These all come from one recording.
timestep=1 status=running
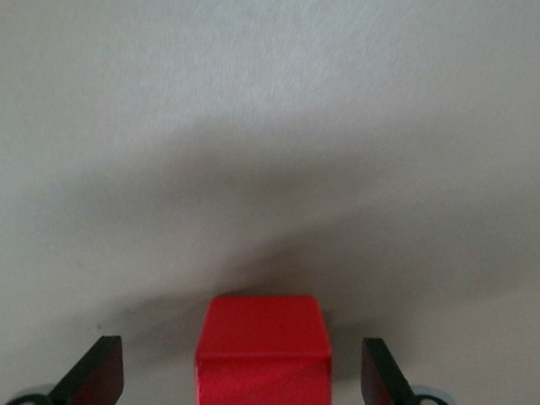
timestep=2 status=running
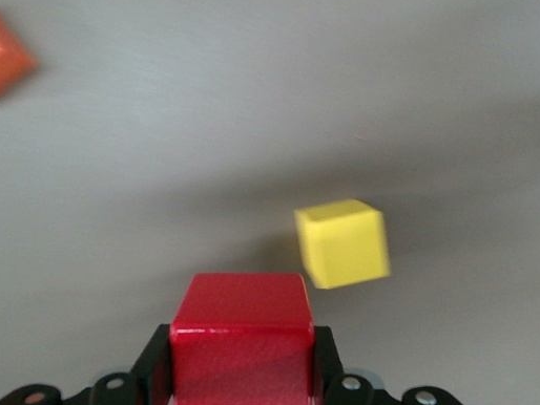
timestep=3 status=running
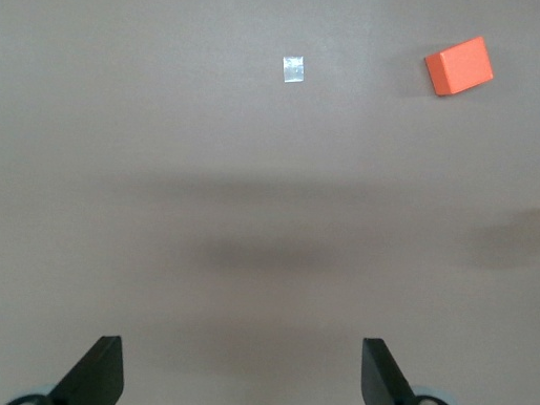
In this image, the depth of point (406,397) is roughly 11.5 cm.
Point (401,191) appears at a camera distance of 53.0 cm.
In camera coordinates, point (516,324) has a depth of 57.0 cm.
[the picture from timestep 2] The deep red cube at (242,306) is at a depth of 15.4 cm.
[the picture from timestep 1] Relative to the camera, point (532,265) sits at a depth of 18.8 cm.
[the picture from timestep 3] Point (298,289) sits 56.4 cm from the camera.
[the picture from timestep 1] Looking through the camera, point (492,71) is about 17.0 cm away.
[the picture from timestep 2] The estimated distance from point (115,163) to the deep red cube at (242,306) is 18.8 cm.
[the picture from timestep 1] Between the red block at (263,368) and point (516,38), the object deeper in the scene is point (516,38).
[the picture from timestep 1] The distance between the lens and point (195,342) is 19.1 cm.
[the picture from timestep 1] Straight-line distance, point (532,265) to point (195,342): 16.0 cm.
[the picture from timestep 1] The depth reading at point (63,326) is 18.8 cm.
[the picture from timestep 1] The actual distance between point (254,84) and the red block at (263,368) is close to 10.9 cm.
